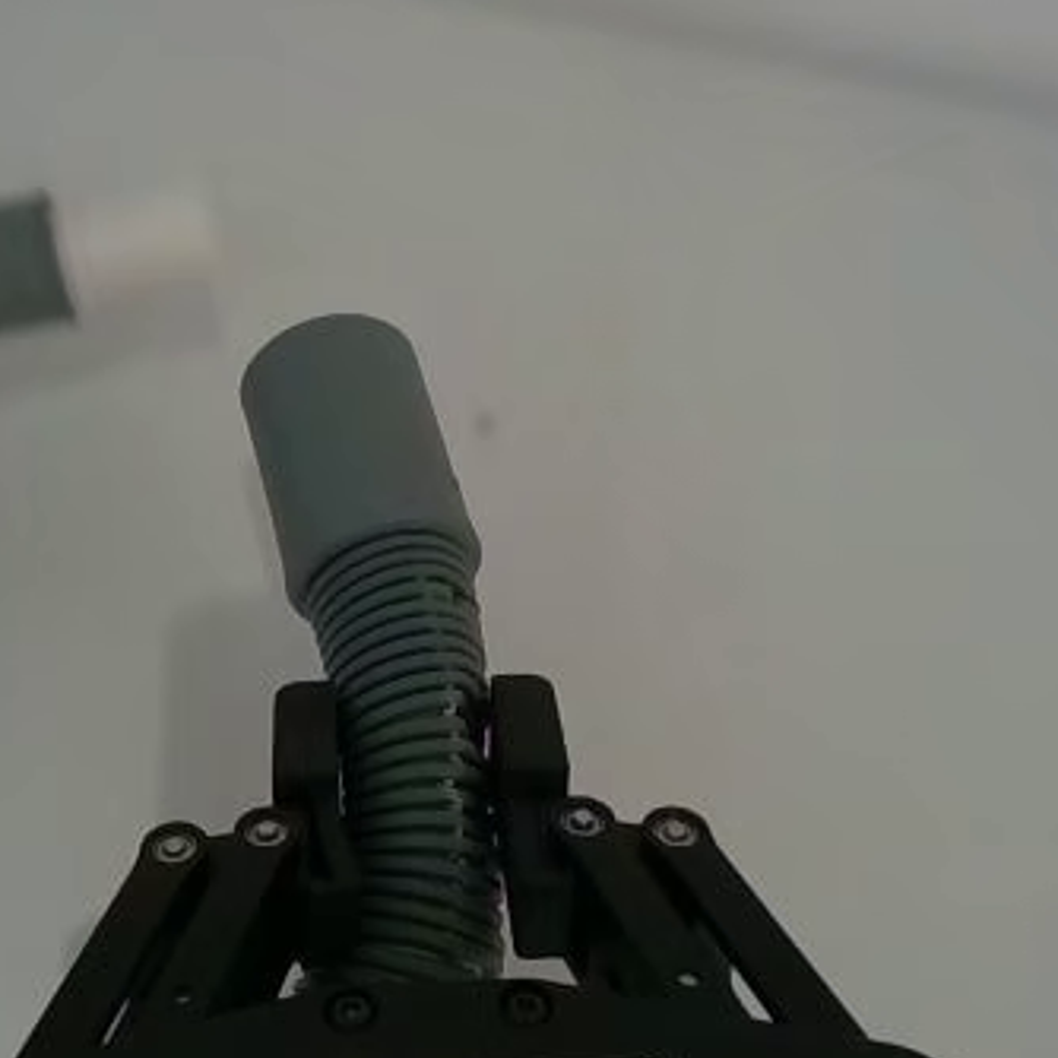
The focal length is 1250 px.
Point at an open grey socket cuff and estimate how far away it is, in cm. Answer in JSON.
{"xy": [353, 438], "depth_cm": 18.3}
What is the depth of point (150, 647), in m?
0.220
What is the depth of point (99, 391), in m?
0.247
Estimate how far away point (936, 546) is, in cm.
22.9
